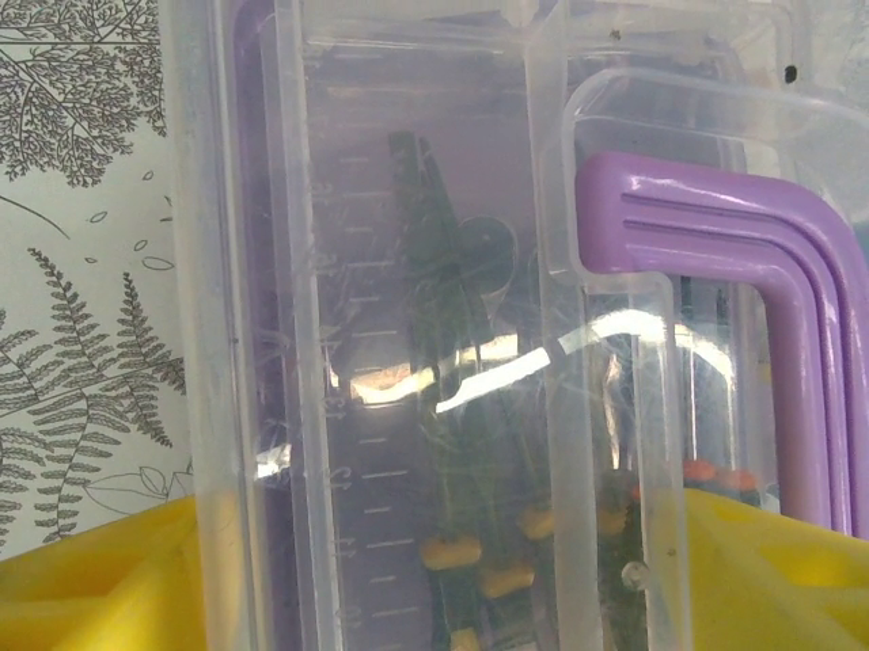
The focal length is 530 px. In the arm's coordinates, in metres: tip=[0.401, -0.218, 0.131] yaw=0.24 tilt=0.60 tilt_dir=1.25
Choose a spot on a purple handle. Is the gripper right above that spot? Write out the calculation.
Purple handle: at (740, 231)
Spot straight below the gripper: (343, 432)
Offset right in the picture ≈ 0.066 m
Offset up in the picture ≈ 0.055 m
Picture right, in the arm's axes = (cos(yaw), sin(yaw)) = (cos(0.24), sin(0.24)) = (0.971, 0.238)
Picture up, in the arm's axes = (-sin(yaw), cos(yaw)) = (-0.238, 0.971)
Move = offset right · picture right + offset up · picture up = 0.066 · (0.971, 0.238) + 0.055 · (-0.238, 0.971) = (0.051, 0.069) m
New position = tip + move = (0.401, -0.218) + (0.051, 0.069) = (0.452, -0.149) m
Length of the move = √(0.051² + 0.069²) = 0.086 m
Lined up (within 0.02 m)? 0.086 ≥ 0.02, so no
